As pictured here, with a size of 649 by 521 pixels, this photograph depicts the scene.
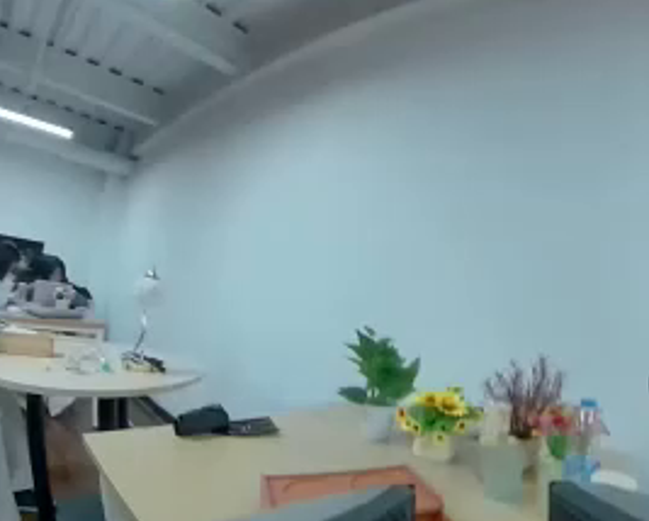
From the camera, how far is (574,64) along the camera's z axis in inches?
47.25

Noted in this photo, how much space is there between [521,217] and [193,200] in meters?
2.761

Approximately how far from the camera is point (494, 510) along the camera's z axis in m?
0.523

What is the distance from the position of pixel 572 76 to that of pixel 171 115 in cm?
392.2

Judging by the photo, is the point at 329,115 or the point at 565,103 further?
the point at 329,115

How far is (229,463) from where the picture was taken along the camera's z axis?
2.441 ft

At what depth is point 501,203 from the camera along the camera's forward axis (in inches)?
52.87

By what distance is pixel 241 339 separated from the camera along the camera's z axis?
247.5 centimetres

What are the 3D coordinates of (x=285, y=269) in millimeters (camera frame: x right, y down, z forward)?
(-223, 48, 2240)

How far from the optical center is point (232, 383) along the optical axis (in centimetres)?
250.4

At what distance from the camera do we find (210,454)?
78.8cm

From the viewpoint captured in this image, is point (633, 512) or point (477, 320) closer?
point (633, 512)

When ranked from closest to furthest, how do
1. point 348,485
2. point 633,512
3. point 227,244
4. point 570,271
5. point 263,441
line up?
1. point 633,512
2. point 348,485
3. point 263,441
4. point 570,271
5. point 227,244

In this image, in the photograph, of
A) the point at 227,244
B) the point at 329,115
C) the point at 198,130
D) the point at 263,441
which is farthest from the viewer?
the point at 198,130

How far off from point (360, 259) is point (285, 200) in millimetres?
746

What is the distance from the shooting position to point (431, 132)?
1.658 meters

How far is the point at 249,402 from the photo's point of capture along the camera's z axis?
235.2 centimetres

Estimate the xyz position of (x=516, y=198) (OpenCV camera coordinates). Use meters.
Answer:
(0.723, -0.266, 1.302)

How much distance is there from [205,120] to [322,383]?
105.67 inches

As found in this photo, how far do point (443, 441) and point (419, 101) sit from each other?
158.2 centimetres

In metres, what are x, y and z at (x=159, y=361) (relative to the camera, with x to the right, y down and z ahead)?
(-0.695, 0.387, 1.559)

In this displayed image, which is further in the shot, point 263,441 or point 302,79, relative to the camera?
point 302,79

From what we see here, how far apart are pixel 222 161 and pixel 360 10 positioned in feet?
5.008
